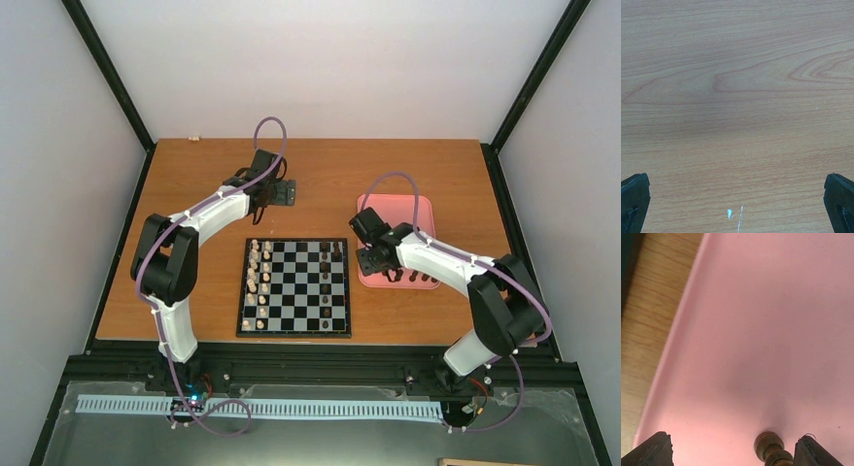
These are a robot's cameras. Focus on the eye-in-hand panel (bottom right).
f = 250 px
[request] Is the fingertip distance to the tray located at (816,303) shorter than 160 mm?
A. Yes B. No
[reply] A
